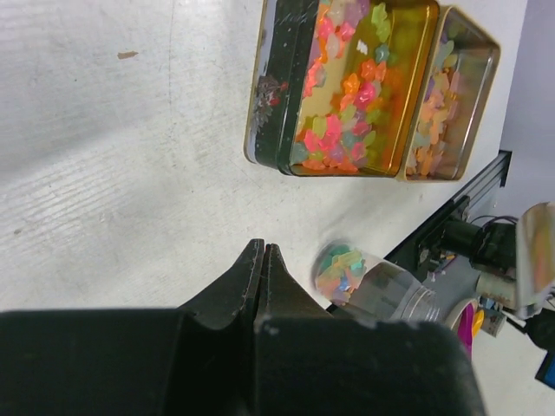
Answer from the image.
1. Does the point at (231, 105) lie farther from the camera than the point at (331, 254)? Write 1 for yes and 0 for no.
0
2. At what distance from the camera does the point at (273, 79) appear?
Approximately 10 inches
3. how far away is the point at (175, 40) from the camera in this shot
Approximately 9 inches
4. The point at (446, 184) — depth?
Approximately 24 inches
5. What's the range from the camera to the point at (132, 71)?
Approximately 8 inches
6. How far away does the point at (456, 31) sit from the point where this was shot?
Approximately 16 inches
